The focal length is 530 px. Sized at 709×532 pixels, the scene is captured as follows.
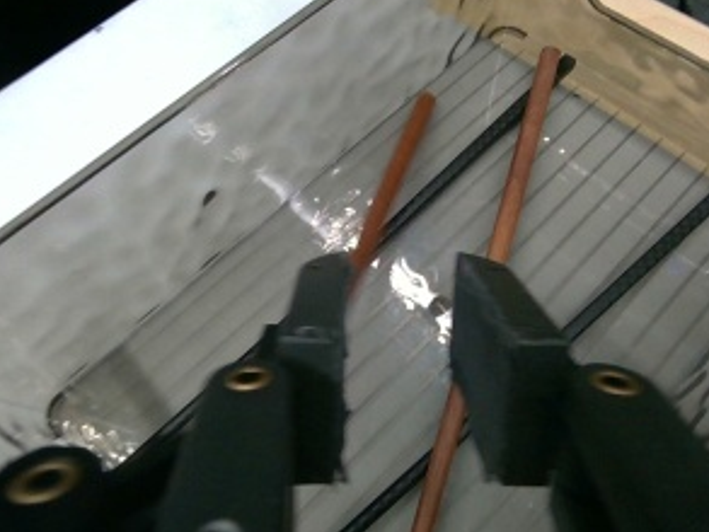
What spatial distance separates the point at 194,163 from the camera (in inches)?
6.43

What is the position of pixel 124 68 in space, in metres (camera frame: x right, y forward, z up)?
(-0.113, 0.255, 0.097)

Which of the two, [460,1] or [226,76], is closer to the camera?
[226,76]

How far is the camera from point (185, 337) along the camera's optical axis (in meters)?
0.194

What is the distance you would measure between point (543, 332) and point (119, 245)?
135mm

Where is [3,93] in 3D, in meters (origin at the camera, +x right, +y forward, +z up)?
(-0.173, 0.254, 0.085)

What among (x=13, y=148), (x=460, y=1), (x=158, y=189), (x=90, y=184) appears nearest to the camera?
(x=90, y=184)

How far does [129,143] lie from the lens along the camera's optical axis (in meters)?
0.141

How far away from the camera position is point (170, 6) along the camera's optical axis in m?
0.269

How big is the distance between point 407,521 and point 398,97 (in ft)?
0.532

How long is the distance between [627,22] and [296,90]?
13.4cm

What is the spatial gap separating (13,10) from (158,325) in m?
0.215

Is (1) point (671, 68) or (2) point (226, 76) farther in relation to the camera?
(1) point (671, 68)

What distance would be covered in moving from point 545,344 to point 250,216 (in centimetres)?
15.1

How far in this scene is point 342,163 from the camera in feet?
0.717

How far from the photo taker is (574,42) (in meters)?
0.223

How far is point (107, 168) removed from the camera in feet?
0.458

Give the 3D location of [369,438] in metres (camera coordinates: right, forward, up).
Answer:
(0.005, 0.175, -0.057)

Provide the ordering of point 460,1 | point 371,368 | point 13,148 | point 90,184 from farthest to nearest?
point 13,148
point 460,1
point 371,368
point 90,184

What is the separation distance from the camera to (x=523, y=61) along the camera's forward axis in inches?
9.20

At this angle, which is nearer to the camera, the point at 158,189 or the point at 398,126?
the point at 158,189

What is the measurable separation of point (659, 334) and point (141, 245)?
0.580 feet

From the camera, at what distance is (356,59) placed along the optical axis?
18.7 centimetres
